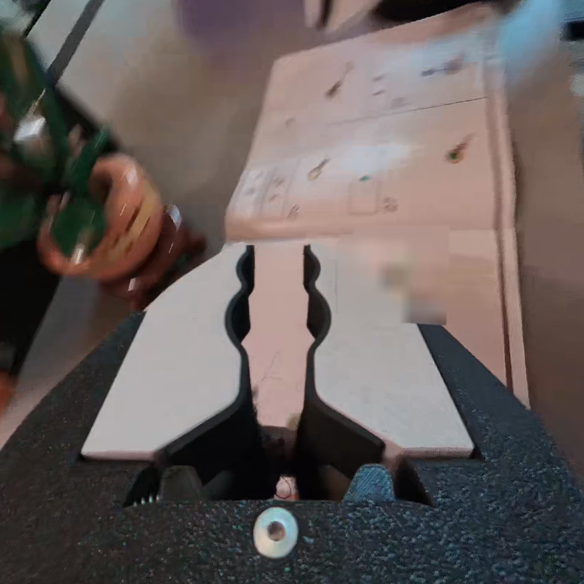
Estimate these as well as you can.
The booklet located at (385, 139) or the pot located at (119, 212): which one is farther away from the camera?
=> booklet
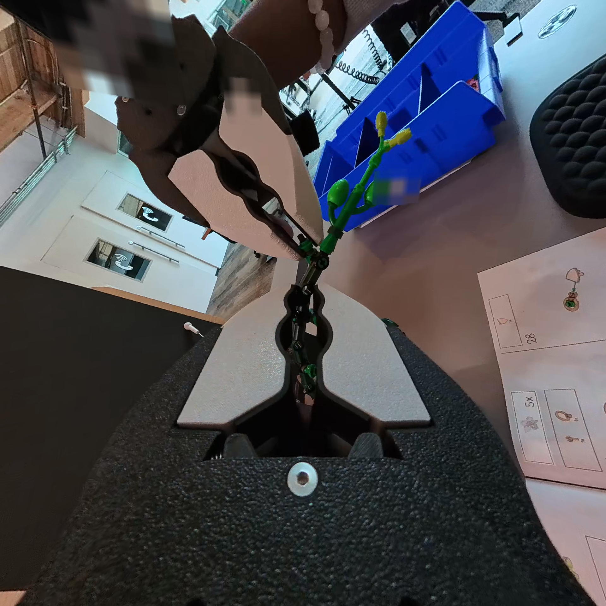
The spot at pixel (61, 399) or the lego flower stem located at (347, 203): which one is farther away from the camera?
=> spot at pixel (61, 399)
